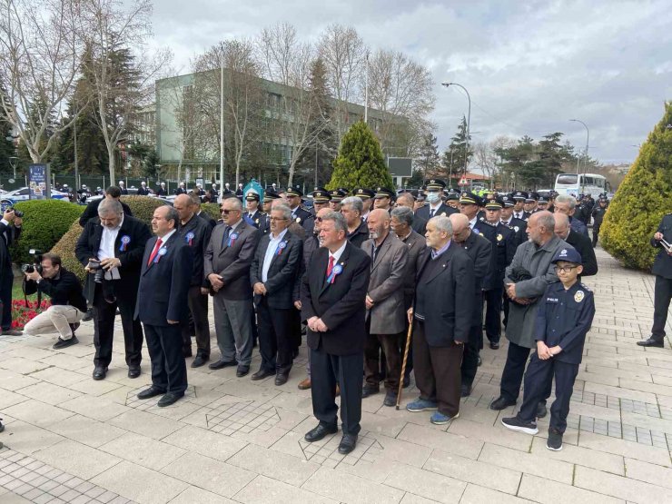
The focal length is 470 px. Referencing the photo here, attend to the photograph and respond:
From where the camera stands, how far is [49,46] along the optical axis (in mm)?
18688

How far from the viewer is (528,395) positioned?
408 cm

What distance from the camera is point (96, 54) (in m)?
20.2

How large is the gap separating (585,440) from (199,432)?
11.0ft

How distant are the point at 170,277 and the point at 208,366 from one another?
1.64 meters

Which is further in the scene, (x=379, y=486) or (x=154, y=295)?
(x=154, y=295)

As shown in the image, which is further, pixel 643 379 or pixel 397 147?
pixel 397 147

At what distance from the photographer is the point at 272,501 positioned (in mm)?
3154

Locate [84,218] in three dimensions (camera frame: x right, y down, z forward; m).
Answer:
(-3.52, -0.47, 6.50)

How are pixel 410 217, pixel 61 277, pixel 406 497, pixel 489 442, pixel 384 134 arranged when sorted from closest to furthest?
pixel 406 497 → pixel 489 442 → pixel 410 217 → pixel 61 277 → pixel 384 134

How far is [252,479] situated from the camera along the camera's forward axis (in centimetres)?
340

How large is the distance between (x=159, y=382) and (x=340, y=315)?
7.84 ft

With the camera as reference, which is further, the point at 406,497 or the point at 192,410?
the point at 192,410

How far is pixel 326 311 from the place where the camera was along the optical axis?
147 inches

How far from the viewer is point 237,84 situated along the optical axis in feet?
124

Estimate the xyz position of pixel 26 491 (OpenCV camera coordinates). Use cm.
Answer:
(-218, 169, 328)

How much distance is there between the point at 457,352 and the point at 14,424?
13.3 feet

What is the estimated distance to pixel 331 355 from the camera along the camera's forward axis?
3.82m

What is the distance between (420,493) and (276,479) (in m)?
1.03

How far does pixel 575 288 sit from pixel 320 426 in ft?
7.89

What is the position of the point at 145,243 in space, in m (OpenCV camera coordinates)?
(-2.19, -0.09, 5.36)

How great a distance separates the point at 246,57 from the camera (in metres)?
36.9

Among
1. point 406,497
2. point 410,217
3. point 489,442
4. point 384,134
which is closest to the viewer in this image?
point 406,497
